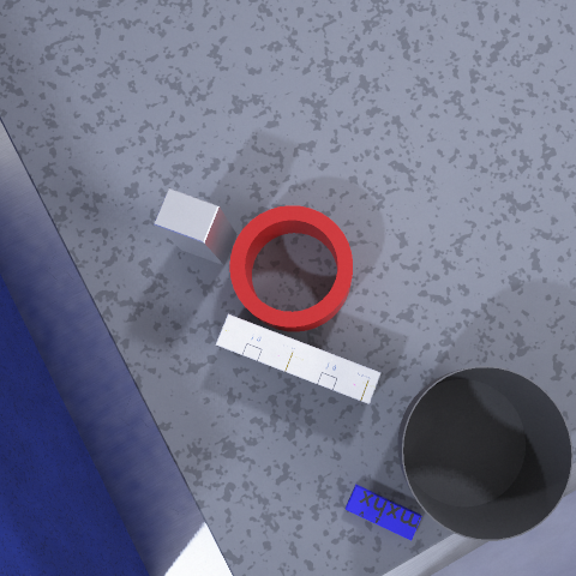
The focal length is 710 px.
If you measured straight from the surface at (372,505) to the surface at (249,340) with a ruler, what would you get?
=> About 0.171 m.
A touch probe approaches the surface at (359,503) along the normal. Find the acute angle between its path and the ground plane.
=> About 90 deg.
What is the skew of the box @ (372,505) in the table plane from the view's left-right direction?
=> About 25 deg.
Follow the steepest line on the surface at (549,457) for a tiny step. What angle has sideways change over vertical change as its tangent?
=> About 4 deg.
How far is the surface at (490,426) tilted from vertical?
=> About 90 deg.
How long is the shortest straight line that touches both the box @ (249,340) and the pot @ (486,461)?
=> About 0.028 m.
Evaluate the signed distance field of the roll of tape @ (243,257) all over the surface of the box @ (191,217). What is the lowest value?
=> About 0.011 m.
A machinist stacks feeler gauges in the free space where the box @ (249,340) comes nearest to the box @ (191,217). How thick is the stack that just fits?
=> About 0.049 m.
